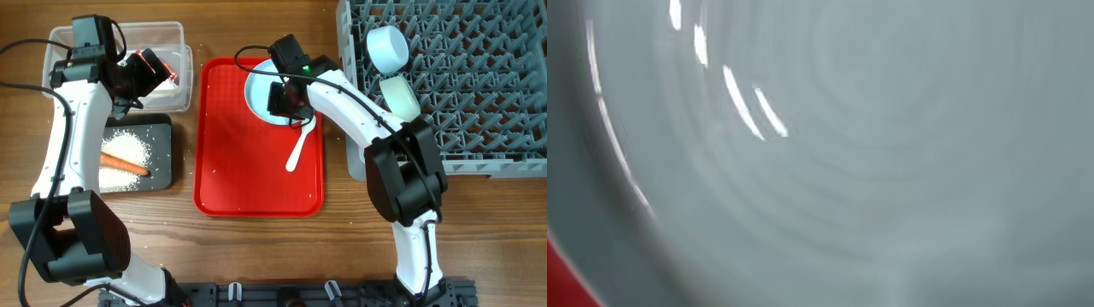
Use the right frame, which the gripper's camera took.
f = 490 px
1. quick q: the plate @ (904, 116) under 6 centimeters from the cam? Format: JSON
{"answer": false}
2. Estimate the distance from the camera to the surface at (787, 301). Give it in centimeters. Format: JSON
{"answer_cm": 13.2}
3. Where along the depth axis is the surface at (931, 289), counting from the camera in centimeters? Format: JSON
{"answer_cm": 11.7}
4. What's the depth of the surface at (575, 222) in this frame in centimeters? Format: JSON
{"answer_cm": 13.2}
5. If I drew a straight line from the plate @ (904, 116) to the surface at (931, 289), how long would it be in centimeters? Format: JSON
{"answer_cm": 4.3}
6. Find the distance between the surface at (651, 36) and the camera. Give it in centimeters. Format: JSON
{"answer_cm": 12.9}
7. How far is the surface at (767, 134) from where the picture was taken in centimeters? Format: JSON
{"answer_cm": 12.5}
